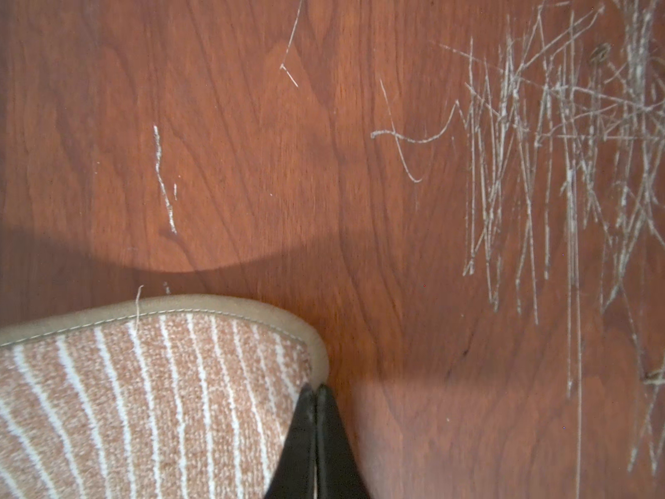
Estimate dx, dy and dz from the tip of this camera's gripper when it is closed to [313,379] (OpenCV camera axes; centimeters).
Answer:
(-0.5, 0.1, 2.1)

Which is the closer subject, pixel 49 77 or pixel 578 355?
pixel 578 355

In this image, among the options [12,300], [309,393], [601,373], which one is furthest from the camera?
[12,300]

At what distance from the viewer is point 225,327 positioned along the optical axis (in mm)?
117

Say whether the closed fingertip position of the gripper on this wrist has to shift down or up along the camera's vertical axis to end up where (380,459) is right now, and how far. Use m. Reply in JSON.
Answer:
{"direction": "down", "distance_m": 0.033}

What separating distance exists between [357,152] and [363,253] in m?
0.042

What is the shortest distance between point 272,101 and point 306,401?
0.393ft

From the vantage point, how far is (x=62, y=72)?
14.7cm

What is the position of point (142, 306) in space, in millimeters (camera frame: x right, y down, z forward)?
(-85, 24, 122)

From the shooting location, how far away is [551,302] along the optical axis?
0.376 feet

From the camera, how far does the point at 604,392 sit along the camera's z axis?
11.1cm

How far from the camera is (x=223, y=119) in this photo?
5.27 inches

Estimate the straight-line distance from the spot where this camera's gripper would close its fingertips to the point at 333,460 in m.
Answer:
0.031

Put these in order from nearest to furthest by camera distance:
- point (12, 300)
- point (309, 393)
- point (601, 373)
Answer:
1. point (309, 393)
2. point (601, 373)
3. point (12, 300)

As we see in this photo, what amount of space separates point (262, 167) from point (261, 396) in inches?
3.74

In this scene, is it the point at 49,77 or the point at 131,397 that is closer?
the point at 131,397

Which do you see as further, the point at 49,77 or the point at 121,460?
the point at 49,77

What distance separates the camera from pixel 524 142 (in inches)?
4.65

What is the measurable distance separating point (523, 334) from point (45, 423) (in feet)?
0.667

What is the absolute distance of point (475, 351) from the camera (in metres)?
0.117

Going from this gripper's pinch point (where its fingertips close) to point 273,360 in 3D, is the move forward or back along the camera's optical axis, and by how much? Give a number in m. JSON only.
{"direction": "forward", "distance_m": 0.022}

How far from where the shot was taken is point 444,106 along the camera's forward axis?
122 mm

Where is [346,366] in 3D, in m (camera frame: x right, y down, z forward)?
(0.006, 0.047, 0.122)

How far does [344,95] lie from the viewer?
5.02 inches

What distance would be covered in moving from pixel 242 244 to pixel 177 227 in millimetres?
35

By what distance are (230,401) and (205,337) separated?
0.027 metres

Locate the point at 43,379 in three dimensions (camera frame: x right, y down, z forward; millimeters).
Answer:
(-127, 53, 117)
